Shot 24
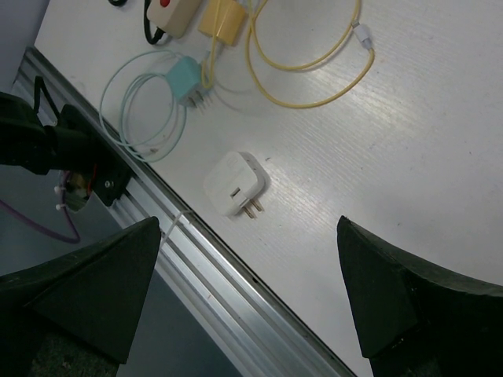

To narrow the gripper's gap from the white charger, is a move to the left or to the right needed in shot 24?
left

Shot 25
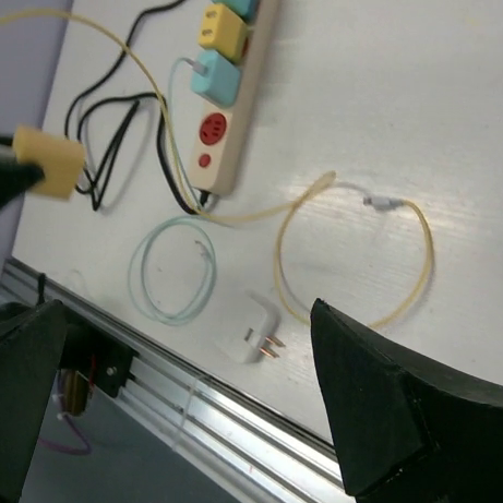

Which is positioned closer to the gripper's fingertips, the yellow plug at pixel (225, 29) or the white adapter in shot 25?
white adapter

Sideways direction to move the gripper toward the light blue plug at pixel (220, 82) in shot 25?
right

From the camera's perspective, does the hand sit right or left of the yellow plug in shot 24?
right

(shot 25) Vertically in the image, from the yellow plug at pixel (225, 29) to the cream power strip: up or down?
down

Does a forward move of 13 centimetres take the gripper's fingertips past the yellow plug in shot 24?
No

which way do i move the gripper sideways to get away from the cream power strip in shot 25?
left

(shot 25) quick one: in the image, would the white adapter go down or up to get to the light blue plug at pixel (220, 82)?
up

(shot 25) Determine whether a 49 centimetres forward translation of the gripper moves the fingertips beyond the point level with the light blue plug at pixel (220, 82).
Yes

